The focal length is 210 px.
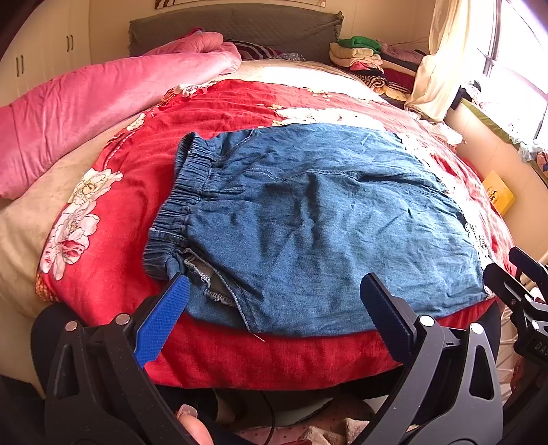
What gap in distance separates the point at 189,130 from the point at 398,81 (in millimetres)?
1880

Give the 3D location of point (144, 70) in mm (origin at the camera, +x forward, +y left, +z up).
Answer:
(431, 394, 451)

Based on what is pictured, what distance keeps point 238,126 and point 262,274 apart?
295 millimetres

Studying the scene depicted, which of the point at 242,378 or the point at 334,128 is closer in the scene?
the point at 242,378

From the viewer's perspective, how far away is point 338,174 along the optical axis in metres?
0.253

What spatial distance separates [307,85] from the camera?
2.346 ft

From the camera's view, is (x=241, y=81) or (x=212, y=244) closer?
(x=212, y=244)

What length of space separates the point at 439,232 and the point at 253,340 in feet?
0.910

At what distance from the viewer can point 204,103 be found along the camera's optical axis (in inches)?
17.59

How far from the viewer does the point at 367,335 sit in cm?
16.7

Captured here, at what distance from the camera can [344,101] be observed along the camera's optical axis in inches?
22.89

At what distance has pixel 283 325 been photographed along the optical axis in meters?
0.151

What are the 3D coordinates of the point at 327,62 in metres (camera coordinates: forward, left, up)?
(1.626, -0.536, 1.545)

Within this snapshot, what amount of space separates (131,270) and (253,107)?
1.321 feet

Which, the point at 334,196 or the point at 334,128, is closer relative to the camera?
the point at 334,196

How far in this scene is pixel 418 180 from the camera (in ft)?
0.939

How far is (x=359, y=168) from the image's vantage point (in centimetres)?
26.4
